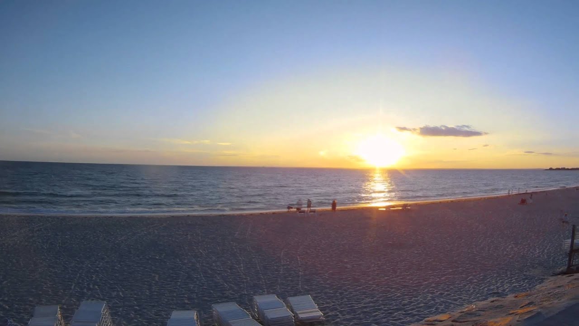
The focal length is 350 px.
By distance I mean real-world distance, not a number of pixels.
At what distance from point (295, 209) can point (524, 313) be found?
25057 mm

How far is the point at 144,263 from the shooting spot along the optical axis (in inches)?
509

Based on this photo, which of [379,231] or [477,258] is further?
[379,231]

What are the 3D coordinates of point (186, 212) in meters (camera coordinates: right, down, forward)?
(-8.72, 4.20, 29.86)

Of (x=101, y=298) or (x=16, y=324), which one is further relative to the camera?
(x=101, y=298)

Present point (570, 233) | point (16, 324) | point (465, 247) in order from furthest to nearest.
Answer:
point (570, 233) > point (465, 247) > point (16, 324)

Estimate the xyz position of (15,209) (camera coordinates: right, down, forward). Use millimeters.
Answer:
(-22139, 3748, 28484)

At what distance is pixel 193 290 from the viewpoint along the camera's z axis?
10.4 m

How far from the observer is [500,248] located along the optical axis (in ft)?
51.9

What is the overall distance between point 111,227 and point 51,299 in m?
10.5

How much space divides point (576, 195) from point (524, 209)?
20021 millimetres

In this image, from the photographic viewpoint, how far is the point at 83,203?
34.2 meters

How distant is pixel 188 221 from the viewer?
70.7 ft

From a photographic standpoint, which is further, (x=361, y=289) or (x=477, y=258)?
(x=477, y=258)

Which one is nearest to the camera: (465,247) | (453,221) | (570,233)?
(465,247)

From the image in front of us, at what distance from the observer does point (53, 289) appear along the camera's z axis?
33.6 ft

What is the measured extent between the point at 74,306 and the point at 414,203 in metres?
33.5

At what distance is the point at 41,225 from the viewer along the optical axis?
1945cm

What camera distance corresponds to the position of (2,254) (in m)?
13.5

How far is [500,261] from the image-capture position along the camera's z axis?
13.9m

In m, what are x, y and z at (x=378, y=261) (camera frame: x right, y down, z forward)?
(3.46, 3.83, 13.73)

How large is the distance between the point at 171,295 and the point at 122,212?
21319mm

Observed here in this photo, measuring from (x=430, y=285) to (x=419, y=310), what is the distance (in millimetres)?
2254
